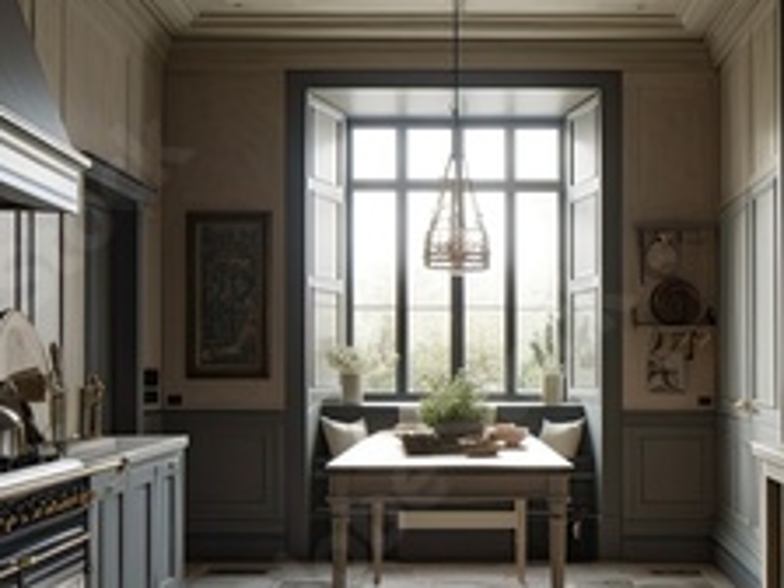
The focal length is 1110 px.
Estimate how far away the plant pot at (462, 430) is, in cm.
533.8
